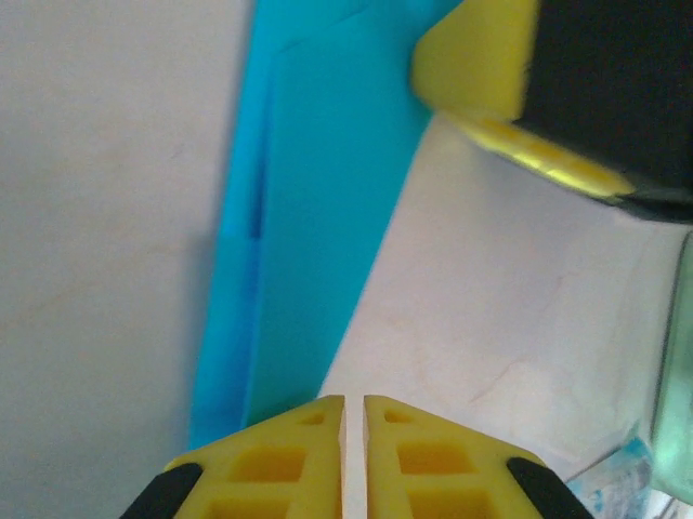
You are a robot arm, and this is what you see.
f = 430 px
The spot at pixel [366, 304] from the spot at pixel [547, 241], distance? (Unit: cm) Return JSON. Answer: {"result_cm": 11.3}
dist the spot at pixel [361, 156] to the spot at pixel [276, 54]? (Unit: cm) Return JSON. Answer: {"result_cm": 3.1}
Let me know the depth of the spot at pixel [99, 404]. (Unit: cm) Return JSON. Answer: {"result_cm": 7.7}
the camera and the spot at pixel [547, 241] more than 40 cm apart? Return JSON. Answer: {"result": false}
